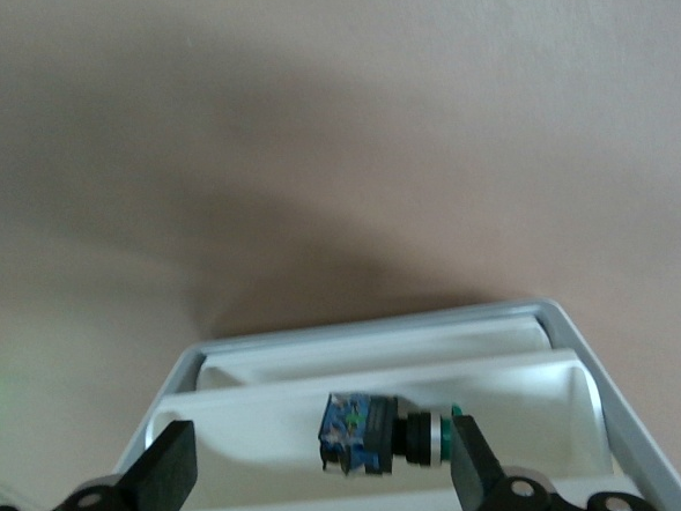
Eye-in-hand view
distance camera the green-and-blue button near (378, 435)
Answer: 24.4 cm
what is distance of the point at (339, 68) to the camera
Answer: 26.1 cm
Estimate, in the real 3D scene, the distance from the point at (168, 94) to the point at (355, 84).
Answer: 11.5 cm
